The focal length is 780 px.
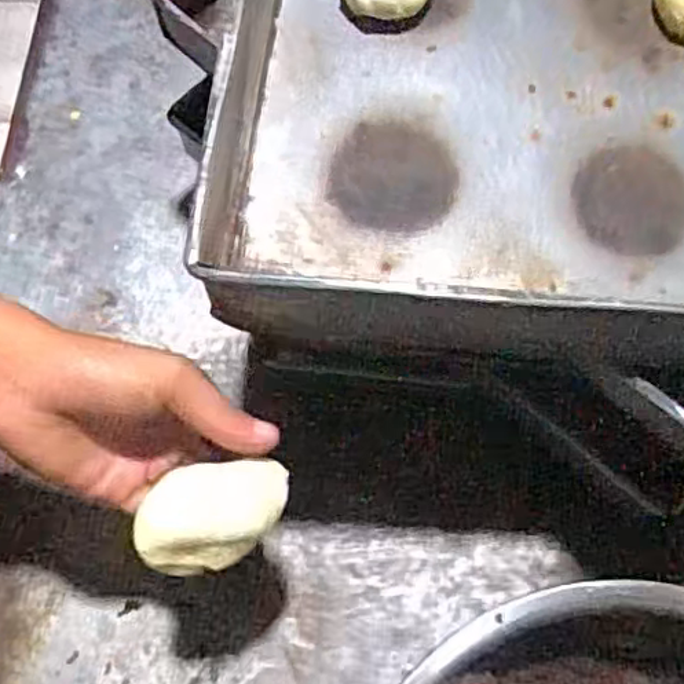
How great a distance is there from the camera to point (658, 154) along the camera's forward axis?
41.9cm

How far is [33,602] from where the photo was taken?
58.9 cm

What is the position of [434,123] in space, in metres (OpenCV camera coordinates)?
(0.051, -0.122, 0.422)

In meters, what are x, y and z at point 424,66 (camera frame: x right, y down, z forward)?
(0.047, -0.158, 0.433)

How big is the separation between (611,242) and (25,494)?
0.450 m

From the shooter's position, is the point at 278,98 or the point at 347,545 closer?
the point at 278,98

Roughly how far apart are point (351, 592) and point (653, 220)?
1.115 feet

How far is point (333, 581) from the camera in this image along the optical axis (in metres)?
0.585

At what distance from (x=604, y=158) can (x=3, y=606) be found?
501 mm

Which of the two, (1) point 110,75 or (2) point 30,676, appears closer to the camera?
(2) point 30,676

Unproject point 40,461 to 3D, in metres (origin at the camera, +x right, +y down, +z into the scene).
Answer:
(-0.143, 0.055, 0.399)

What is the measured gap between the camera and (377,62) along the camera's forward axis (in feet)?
1.430

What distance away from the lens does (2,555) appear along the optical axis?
1.957ft

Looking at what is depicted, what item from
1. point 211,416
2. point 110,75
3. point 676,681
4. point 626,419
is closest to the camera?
point 211,416

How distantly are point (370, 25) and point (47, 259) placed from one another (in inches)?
14.01

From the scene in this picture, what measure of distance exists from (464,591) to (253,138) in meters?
0.357

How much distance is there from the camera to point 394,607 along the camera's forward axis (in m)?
0.578

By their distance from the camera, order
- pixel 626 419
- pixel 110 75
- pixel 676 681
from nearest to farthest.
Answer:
pixel 626 419 → pixel 676 681 → pixel 110 75

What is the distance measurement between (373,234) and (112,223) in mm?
336

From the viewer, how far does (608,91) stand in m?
0.431

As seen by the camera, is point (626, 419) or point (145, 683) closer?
point (626, 419)

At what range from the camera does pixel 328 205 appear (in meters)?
0.411

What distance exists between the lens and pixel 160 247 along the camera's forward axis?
665 millimetres
